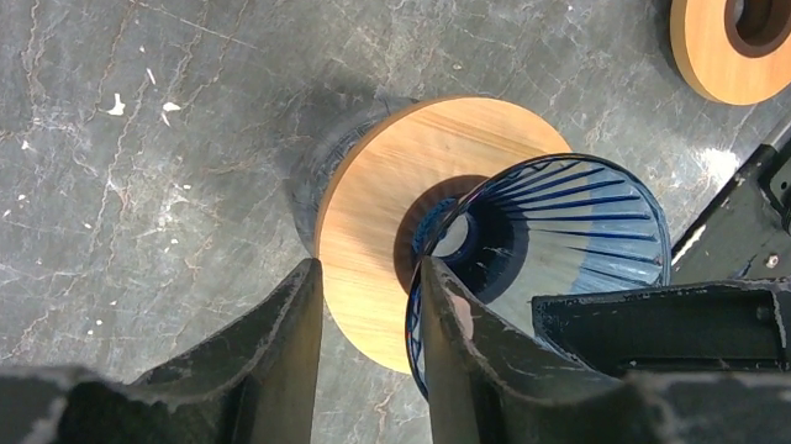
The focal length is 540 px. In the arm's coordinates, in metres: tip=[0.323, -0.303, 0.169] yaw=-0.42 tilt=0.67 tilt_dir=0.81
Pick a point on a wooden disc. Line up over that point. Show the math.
Wooden disc: at (457, 137)
Going straight down, the gripper lands at: (331, 214)
Gap right in the picture ~ 0.049 m
Gap up in the picture ~ 0.027 m
Picture right, in the arm's axes = (cos(yaw), sin(yaw)) = (cos(-0.42), sin(-0.42)) = (0.913, -0.408)
Picture up, in the arm's axes = (-sin(yaw), cos(yaw)) = (0.408, 0.913)
Move = gap right * picture right + gap up * picture up = 0.049 * (0.913, -0.408) + 0.027 * (0.408, 0.913) = (0.056, 0.005) m
New position = tip + move = (0.323, -0.303) + (0.056, 0.005) = (0.379, -0.298) m
Distance to move = sqrt(0.056**2 + 0.005**2) = 0.056 m
Lined up before moving (within 0.02 m)? 0.056 >= 0.02, so no
